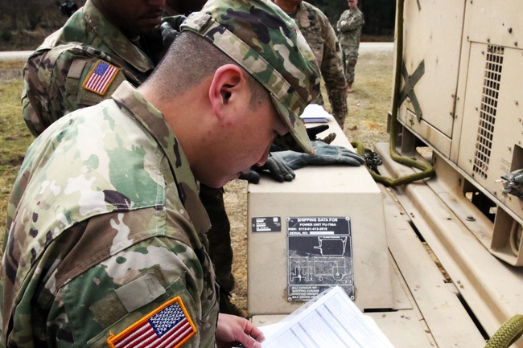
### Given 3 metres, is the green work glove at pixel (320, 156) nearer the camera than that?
yes

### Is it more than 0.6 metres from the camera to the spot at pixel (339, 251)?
yes

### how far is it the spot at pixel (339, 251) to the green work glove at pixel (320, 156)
0.42 metres

